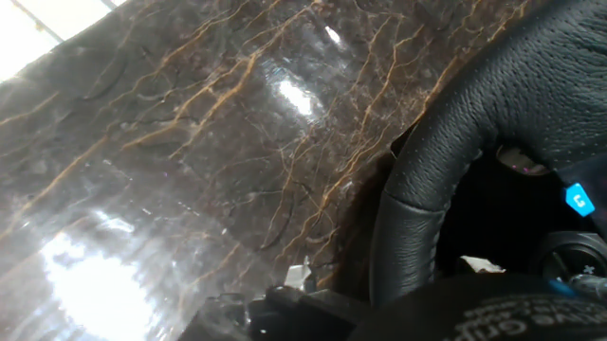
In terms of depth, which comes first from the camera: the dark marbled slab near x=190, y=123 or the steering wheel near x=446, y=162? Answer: the steering wheel
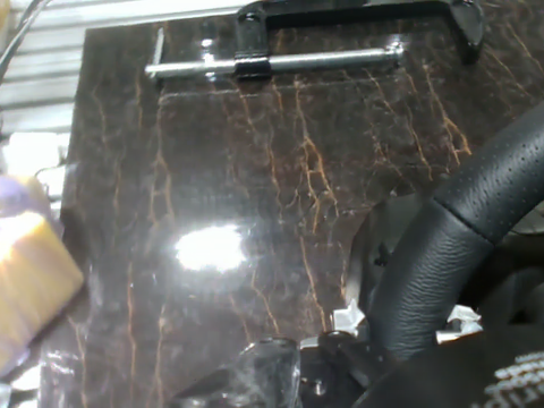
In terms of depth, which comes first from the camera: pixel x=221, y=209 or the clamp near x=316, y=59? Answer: pixel x=221, y=209
